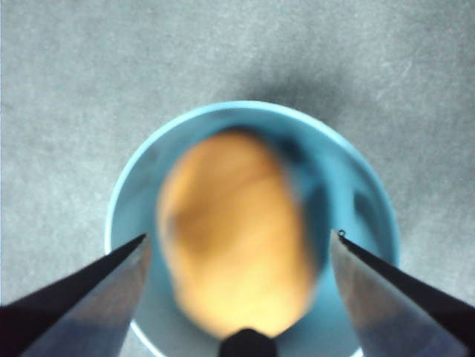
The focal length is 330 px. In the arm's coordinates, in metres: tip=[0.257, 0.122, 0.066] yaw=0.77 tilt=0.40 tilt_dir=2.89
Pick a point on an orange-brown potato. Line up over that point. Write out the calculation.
Orange-brown potato: pixel (234, 234)
Spot straight below the gripper: (243, 242)
Gap right in the picture ≈ -0.004 m
Gap up in the picture ≈ 0.003 m
Picture right, in the arm's axes = (cos(yaw), sin(yaw)) = (cos(0.77), sin(0.77)) = (0.718, 0.696)
Picture up, in the arm's axes = (-sin(yaw), cos(yaw)) = (-0.696, 0.718)
Move = gap right × picture right + gap up × picture up = -0.004 × (0.718, 0.696) + 0.003 × (-0.696, 0.718) = (-0.005, -0.001) m
Target = tip + move = (0.257, 0.122) + (-0.005, -0.001) = (0.252, 0.121) m
Distance to move = √((-0.005)² + (-0.001)²) = 0.005 m
Lined up before the move (within 0.02 m)? 0.005 < 0.02, so yes
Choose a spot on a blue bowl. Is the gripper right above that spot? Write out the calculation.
Blue bowl: pixel (356, 193)
Spot straight below the gripper: (243, 242)
Gap right in the picture ≈ 0.044 m
Gap up in the picture ≈ 0.020 m
Picture right, in the arm's axes = (cos(yaw), sin(yaw)) = (cos(0.77), sin(0.77)) = (0.718, 0.696)
Picture up, in the arm's axes = (-sin(yaw), cos(yaw)) = (-0.696, 0.718)
Move = gap right × picture right + gap up × picture up = 0.044 × (0.718, 0.696) + 0.020 × (-0.696, 0.718) = (0.018, 0.045) m
Target = tip + move = (0.257, 0.122) + (0.018, 0.045) = (0.275, 0.167) m
Distance to move = √(0.018² + 0.045²) = 0.048 m
Lined up (within 0.02 m)? 0.048 ≥ 0.02, so no
